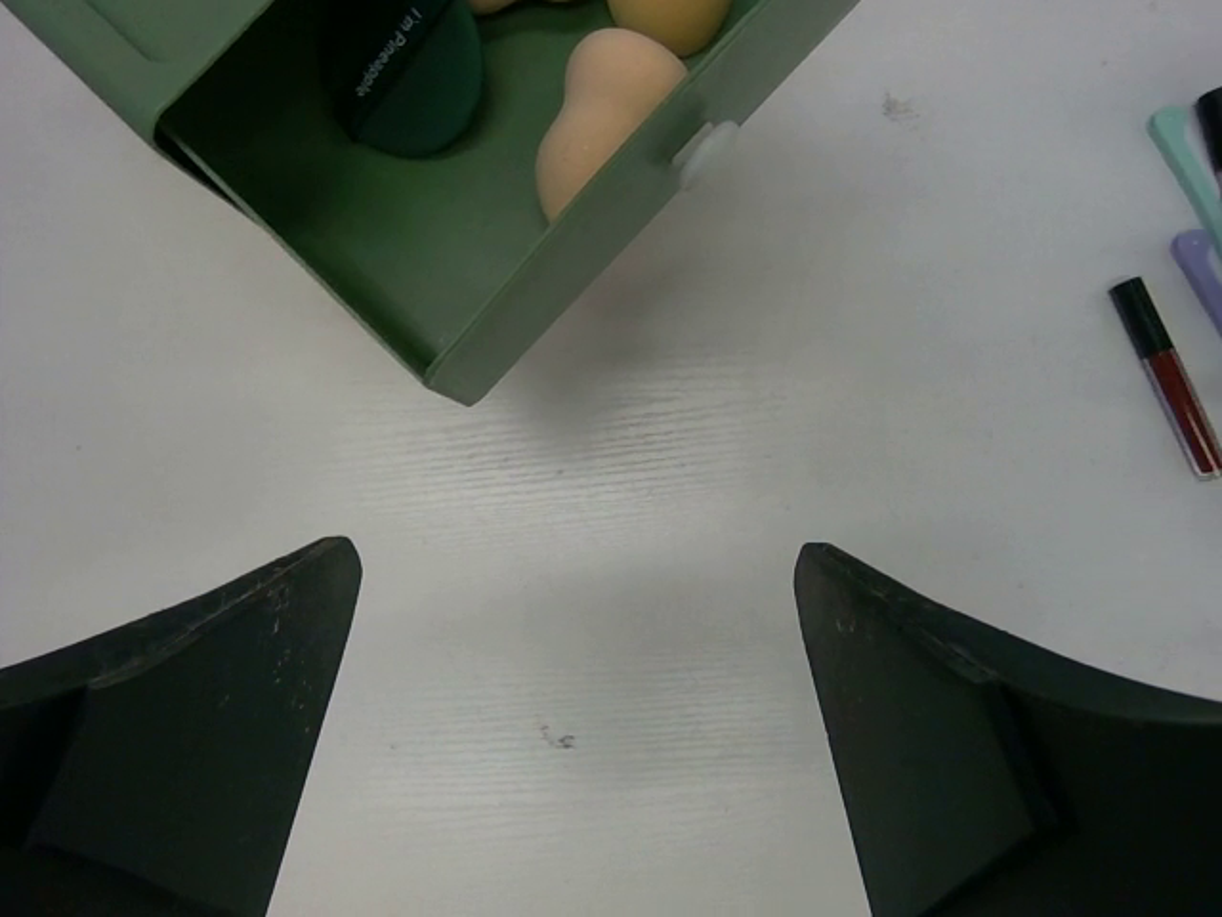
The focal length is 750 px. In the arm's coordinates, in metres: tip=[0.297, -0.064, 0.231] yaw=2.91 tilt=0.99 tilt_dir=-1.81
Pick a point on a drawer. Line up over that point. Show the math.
Drawer: at (611, 226)
Spot straight below the gripper: (591, 550)
Error right in the picture ~ 0.008 m
Error up in the picture ~ 0.081 m
Picture right, in the arm's axes = (cos(yaw), sin(yaw)) = (cos(2.91), sin(2.91)) = (-0.973, 0.230)
Picture up, in the arm's axes = (-sin(yaw), cos(yaw)) = (-0.230, -0.973)
Move = error right * picture right + error up * picture up = 0.008 * (-0.973, 0.230) + 0.081 * (-0.230, -0.973) = (-0.026, -0.077) m
Goal = tip + move = (0.297, -0.064) + (-0.026, -0.077) = (0.271, -0.141) m
Length of the move = sqrt((-0.026)**2 + (-0.077)**2) = 0.081 m
Lined up to begin with (within 0.02 m)? 0.081 >= 0.02, so no
